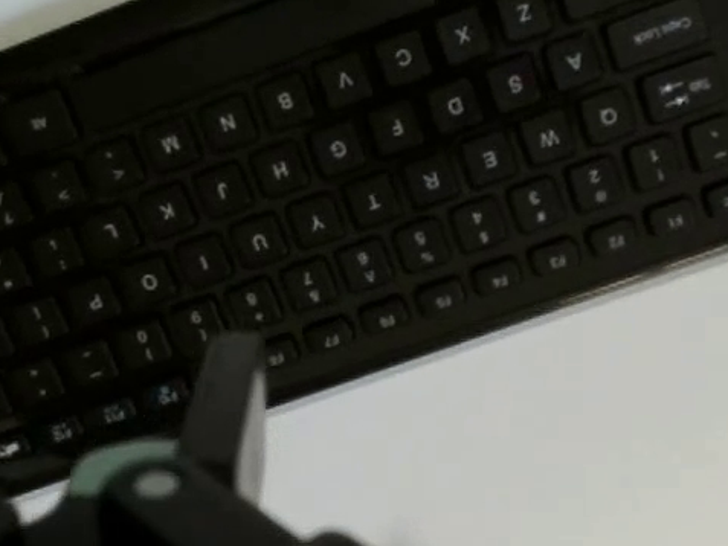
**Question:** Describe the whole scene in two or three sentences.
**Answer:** A black computer keyboard with white lettering lies at an angle on a plain white surface, appearing upside down from this view. A dark gripper with a greenish part reaches in from the lower left, with its finger near the keyboard's function-key row.

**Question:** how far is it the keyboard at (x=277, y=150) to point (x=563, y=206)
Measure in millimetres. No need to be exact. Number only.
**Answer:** 90

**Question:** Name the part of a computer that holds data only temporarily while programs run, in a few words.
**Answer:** RAM (random-access memory)

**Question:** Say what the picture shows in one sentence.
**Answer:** The picture shows a black keyboard seen upside down on a white surface, with a dark gripper finger reaching towards it.

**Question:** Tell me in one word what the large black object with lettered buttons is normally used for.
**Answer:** Typing

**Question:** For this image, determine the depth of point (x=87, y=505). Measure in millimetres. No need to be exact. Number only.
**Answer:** 118

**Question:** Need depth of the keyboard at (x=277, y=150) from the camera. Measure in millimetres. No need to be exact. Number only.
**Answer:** 343

